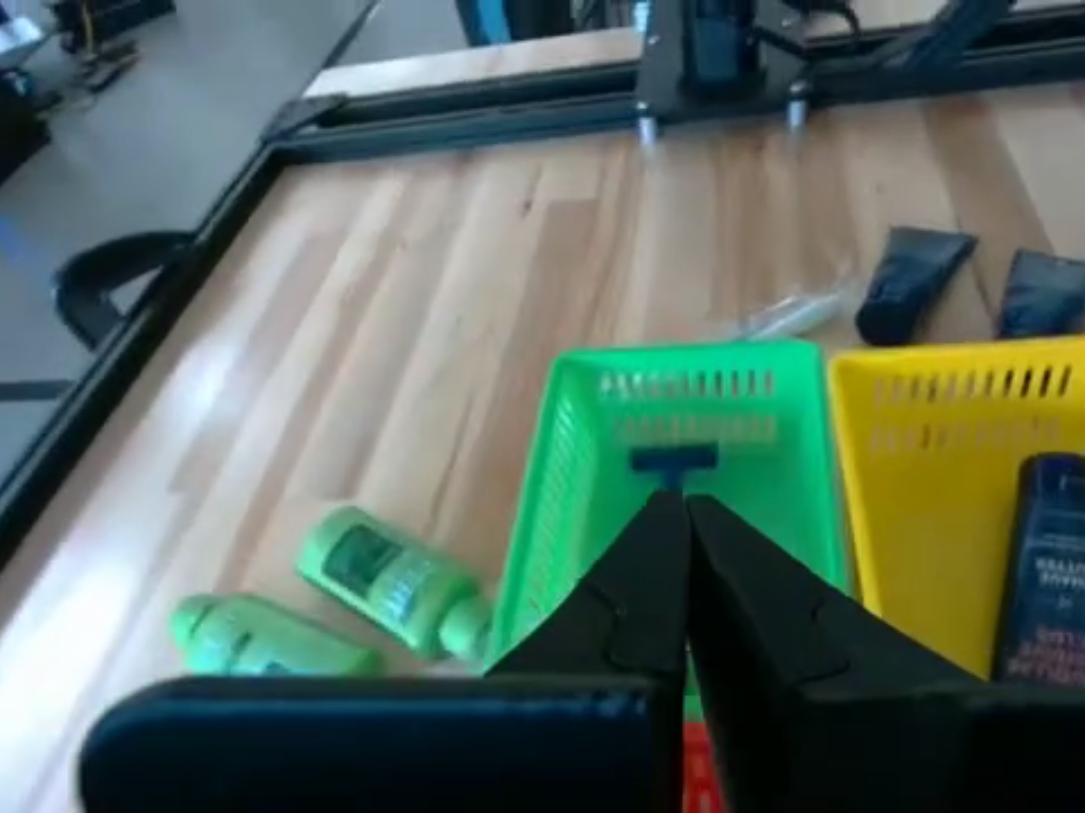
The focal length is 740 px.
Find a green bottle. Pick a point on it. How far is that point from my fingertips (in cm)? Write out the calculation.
Where the fingertips would meet: pixel (683, 540), depth ≈ 11.0 cm
Green bottle: pixel (362, 561), depth ≈ 30.8 cm
Forward = object depth - fingertip depth = 30.8 - 11.0 = 19.8 cm
Right of the fingertips ≈ -11.6 cm
Down from the fingertips ≈ 4.4 cm
Distance = √(forward² + right² + down²) = √(19.8² + (-11.6)² + 4.4²) = 23.4 cm
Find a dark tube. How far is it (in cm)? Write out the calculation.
Position in the image: (923, 256)
Edge pixels: (881, 262), (935, 299)
Size in the image = √((935 - 881)² + (299 - 262)²) = 65 px
Real size ≈ 3.5 cm
Distance = focal length · real size / size in the image = 740 · 3.5 / 65 = 39.8 cm
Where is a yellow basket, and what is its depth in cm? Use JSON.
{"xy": [950, 409], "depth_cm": 30.1}
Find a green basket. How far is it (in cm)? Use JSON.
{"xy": [688, 394], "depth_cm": 32.5}
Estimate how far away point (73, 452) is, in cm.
41.7
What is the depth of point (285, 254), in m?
0.53
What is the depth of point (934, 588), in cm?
28.2
